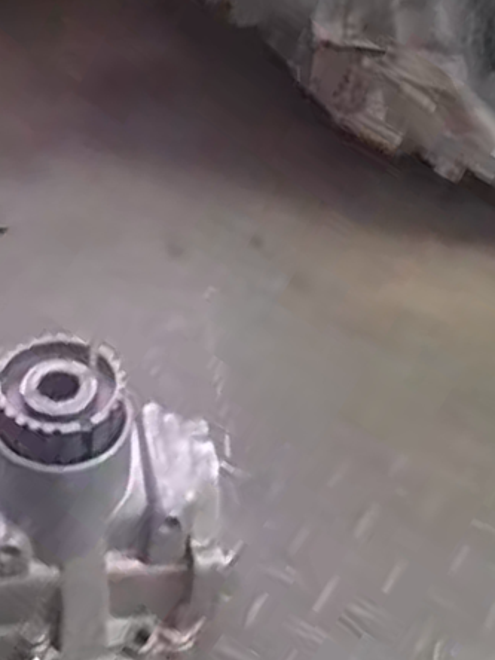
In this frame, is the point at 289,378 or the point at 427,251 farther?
the point at 427,251

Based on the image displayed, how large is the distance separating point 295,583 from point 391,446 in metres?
0.123

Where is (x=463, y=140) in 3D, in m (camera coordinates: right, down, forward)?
(0.171, -0.150, 0.851)

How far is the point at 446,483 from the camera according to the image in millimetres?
634

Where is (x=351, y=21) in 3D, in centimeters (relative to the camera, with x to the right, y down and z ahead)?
(7.9, -23.7, 82.2)

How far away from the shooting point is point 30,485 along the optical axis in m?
0.475

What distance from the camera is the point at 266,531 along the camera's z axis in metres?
0.597

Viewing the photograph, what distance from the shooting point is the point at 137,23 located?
117.6 centimetres

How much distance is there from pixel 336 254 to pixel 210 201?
0.119 metres

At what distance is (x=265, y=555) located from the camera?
58.6 centimetres

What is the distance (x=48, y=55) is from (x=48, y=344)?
2.325ft

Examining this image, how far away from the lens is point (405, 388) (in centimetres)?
70.1

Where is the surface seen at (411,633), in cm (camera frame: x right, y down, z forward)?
(8.7, 16.2, 55.7)

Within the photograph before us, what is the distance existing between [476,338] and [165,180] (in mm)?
295

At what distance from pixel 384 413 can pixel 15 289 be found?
0.874ft

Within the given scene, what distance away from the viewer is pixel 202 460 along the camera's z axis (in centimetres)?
50.8

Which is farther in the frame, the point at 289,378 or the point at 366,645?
the point at 289,378

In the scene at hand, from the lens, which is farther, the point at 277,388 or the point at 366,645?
the point at 277,388

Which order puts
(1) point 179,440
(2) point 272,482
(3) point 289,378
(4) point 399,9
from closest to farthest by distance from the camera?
(1) point 179,440 → (2) point 272,482 → (3) point 289,378 → (4) point 399,9

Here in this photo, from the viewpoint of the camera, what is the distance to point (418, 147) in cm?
87.4

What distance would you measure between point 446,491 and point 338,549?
8.1cm

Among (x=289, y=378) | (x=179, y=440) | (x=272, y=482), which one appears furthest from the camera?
(x=289, y=378)

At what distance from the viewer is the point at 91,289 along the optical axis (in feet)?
2.423
